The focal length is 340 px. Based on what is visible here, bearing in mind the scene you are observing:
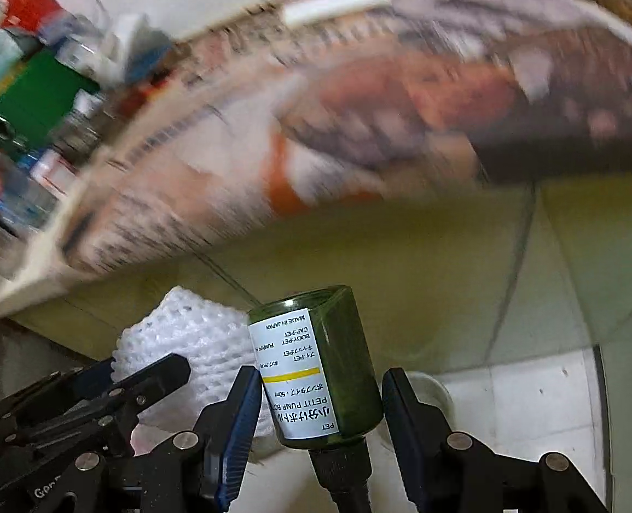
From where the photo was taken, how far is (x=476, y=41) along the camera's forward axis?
25.2 centimetres

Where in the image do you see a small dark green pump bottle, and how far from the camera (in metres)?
[320,370], 0.097 metres

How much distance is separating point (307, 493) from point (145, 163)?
86.8 centimetres

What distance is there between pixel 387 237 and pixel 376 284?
0.307 ft

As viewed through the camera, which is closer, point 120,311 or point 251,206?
point 251,206

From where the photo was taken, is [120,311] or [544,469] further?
[120,311]

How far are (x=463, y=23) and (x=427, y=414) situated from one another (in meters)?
0.392

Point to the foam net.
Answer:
(186,348)

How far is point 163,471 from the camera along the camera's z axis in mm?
60

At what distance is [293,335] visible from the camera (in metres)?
0.099

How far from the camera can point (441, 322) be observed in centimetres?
48.6

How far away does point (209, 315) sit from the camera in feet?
0.581

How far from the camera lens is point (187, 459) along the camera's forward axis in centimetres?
6.6

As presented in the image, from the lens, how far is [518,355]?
67.2 centimetres

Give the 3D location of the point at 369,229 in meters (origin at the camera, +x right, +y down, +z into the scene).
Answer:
(0.046, -0.024, 0.291)

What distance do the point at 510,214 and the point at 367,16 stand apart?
329 mm

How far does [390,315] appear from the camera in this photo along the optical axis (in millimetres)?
462

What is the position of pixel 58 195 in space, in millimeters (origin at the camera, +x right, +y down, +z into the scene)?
(-430, -116, 439)

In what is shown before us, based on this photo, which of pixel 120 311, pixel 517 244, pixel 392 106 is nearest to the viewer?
pixel 392 106
